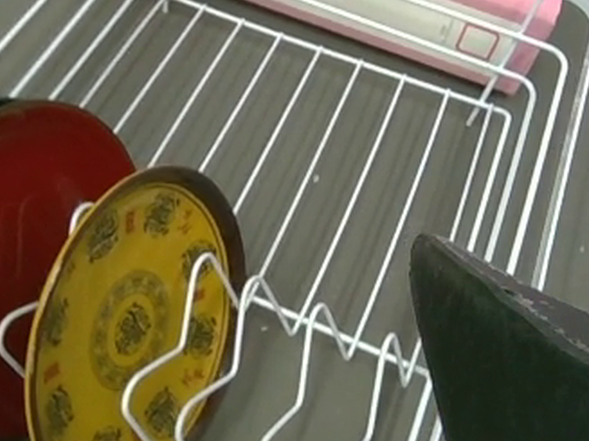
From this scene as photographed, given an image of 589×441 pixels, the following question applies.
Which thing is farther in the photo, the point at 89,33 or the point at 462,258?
the point at 89,33

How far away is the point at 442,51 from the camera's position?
47.4cm

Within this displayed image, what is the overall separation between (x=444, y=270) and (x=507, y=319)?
0.027 metres

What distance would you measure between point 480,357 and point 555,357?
25 millimetres

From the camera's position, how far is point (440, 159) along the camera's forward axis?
1.552 ft

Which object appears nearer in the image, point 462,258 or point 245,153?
point 462,258

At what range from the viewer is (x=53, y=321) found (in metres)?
0.273

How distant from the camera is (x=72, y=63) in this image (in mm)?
473

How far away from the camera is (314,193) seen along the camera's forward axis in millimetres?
447

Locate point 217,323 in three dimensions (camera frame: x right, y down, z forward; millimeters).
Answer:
(-41, 54, 377)

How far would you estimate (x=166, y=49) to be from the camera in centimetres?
48.9

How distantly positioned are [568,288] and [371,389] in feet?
0.453

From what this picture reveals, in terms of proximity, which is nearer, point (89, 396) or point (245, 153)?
point (89, 396)

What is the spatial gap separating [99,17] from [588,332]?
18.37 inches

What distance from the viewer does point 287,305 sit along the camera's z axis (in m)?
0.409

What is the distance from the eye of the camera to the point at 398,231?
17.21 inches

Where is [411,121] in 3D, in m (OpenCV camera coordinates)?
(0.078, -0.068, 0.485)
